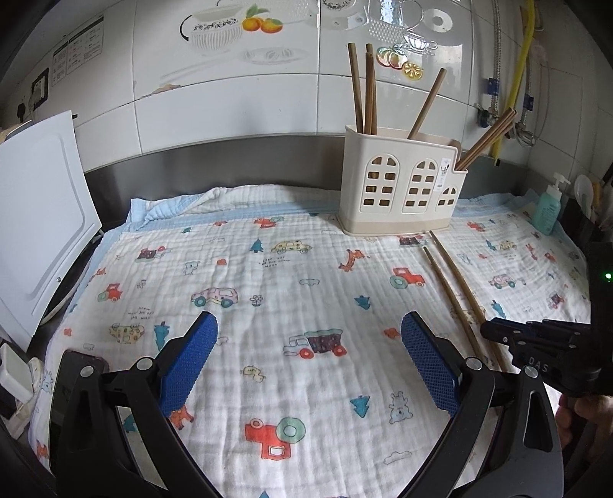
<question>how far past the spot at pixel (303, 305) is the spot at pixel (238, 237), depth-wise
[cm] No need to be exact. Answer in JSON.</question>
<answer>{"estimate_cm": 9}</answer>
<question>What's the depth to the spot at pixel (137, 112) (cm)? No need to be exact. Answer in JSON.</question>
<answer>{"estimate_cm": 28}</answer>
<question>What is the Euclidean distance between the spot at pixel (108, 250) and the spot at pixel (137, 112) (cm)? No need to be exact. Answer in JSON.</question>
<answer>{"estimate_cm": 25}</answer>
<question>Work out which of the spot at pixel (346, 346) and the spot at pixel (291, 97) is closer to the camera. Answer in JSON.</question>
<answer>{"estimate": "spot at pixel (346, 346)"}</answer>
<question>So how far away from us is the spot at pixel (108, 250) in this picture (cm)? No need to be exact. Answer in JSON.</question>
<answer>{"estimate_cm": 28}</answer>
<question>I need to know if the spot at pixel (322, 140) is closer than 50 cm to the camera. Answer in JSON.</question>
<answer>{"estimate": true}</answer>
